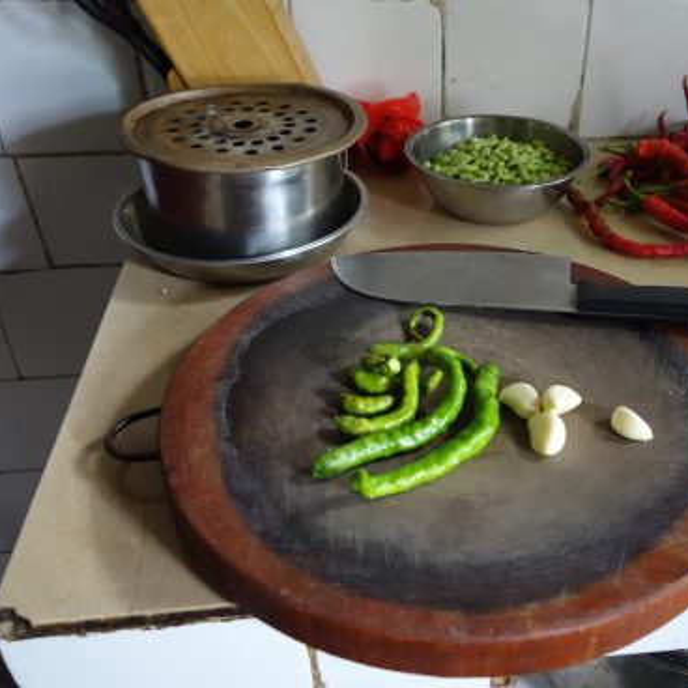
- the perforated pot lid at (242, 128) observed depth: 90.8 centimetres
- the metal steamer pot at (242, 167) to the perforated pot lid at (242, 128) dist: 8.3 centimetres
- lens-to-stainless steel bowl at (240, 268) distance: 87.9 centimetres
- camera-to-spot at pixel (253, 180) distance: 85.1 centimetres
